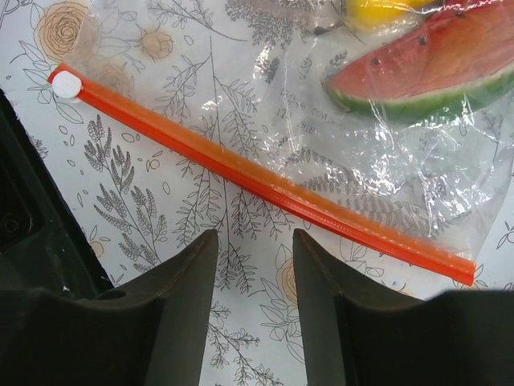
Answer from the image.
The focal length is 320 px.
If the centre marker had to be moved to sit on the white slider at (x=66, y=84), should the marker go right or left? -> left
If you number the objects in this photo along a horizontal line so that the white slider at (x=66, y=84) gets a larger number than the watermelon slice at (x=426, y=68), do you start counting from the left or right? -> right
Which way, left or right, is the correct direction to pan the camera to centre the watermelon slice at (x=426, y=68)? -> right
